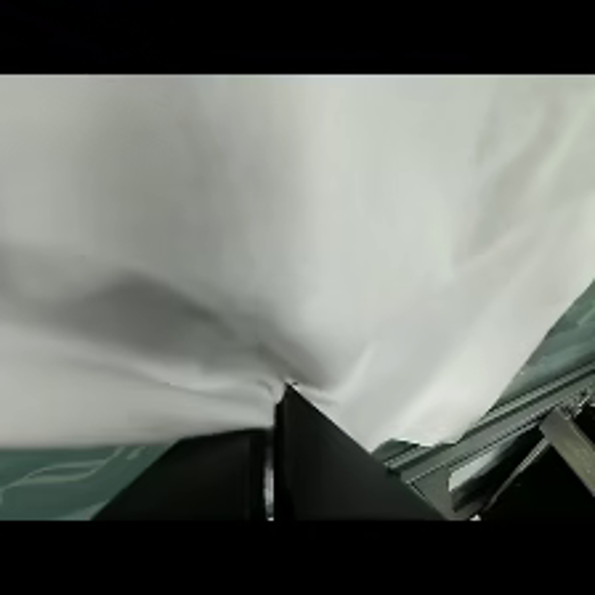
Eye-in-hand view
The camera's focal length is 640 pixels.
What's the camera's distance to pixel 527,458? 18.3 inches.
